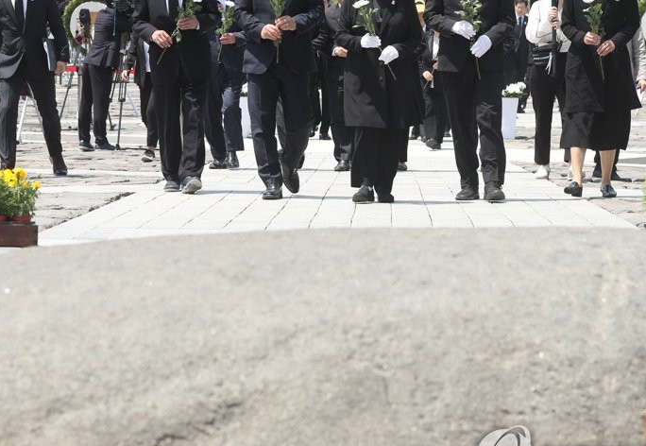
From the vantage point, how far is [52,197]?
1113cm

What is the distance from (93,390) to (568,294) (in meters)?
1.35

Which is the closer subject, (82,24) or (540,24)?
(540,24)

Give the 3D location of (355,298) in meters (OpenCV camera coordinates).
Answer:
(0.09, 0.21, 3.93)

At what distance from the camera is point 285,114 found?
11.1m

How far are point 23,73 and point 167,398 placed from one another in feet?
31.4

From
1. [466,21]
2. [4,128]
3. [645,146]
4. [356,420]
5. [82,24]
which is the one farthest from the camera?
[82,24]

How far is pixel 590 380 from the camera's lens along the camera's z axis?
3.96 meters

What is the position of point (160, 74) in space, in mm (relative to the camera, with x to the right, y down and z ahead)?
(-1312, -1198, 11429)

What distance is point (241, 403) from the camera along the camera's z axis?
382 cm

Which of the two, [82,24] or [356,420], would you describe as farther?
[82,24]

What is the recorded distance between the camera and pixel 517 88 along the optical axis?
57.8ft

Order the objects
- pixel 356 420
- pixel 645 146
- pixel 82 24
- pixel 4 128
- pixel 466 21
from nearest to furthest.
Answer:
pixel 356 420
pixel 466 21
pixel 4 128
pixel 645 146
pixel 82 24

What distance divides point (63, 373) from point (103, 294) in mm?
270

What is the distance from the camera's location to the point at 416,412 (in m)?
3.88

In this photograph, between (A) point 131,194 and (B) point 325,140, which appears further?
(B) point 325,140

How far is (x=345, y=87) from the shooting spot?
1066 cm

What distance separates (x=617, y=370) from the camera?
398 centimetres

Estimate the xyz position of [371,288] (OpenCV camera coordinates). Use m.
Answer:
(0.14, 0.18, 3.97)

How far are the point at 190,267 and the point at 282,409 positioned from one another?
21.4 inches

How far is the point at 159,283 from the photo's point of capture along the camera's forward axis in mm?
3996

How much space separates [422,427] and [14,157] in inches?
368

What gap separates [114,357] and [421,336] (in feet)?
2.73
